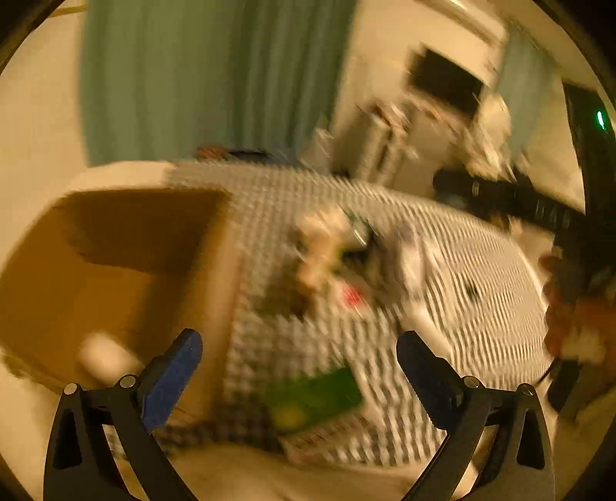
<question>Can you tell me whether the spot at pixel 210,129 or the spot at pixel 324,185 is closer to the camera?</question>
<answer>The spot at pixel 324,185.</answer>
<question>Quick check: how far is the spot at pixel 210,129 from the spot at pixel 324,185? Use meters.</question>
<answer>1.516 meters.</answer>
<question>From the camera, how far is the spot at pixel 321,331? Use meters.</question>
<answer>0.291 meters.</answer>
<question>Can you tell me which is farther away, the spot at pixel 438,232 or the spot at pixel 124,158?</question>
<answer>The spot at pixel 124,158.</answer>
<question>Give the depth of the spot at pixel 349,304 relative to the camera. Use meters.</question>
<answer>0.326 meters.</answer>
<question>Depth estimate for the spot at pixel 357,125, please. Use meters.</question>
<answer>1.696 meters.</answer>
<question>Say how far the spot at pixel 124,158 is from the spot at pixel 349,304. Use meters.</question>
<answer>0.921 meters.</answer>
